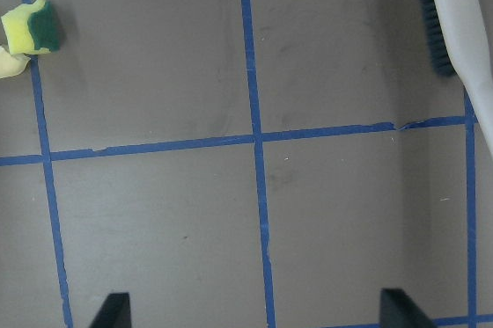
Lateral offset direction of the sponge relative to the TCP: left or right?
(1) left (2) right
(1) left
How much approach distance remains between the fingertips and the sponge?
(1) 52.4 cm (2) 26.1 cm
(2) 26.1 cm
